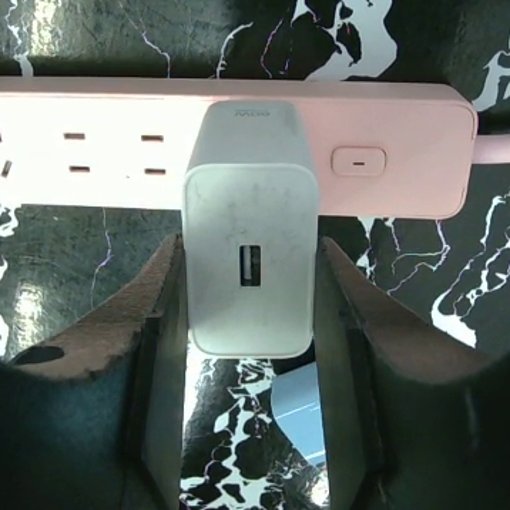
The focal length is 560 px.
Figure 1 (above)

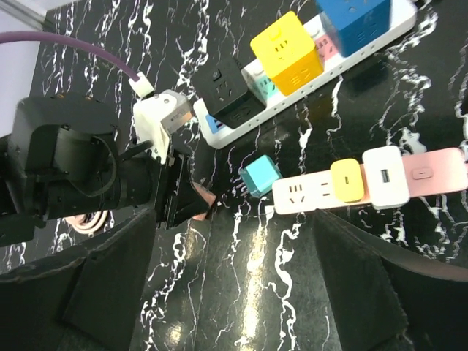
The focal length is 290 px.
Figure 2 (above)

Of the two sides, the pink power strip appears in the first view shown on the left.
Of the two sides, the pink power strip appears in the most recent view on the right.
